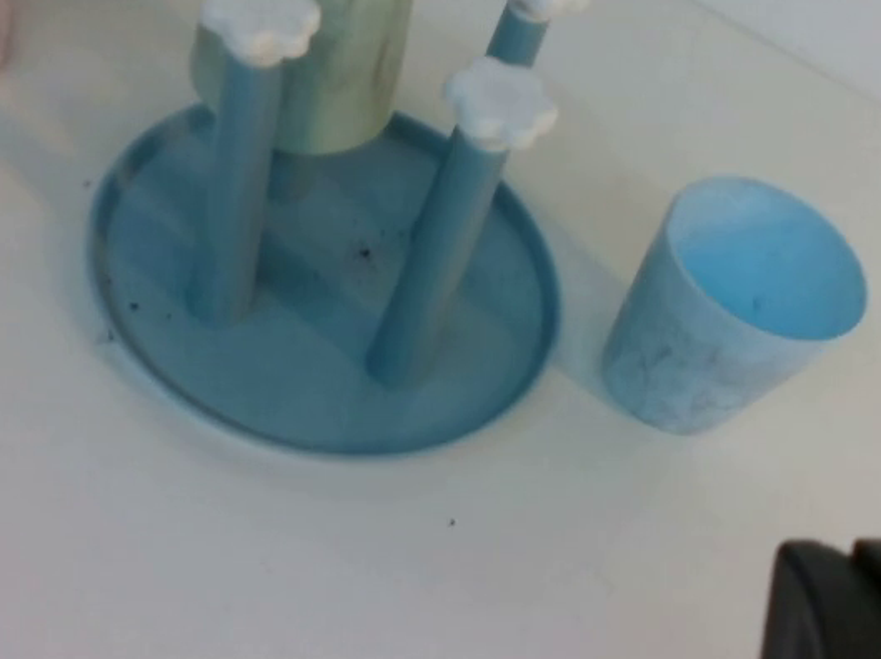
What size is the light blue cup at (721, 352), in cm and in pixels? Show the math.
Real span ≈ 10.1 cm
Opposite edges: (681, 434), (798, 200)
Span in pixels = √((798 − 681)² + (434 − 200)²) = 262 px
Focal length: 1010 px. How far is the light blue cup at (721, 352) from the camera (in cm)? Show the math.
Depth = focal length × real span / span in pixels = 1010 × 10.1 / 262 = 38.9 cm
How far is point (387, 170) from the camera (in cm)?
45.3
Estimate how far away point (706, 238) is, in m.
0.391
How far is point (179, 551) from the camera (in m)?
0.325
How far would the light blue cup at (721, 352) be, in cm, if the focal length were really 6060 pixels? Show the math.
Depth = focal length × real span / span in pixels = 6060 × 10.1 / 262 = 233.6 cm
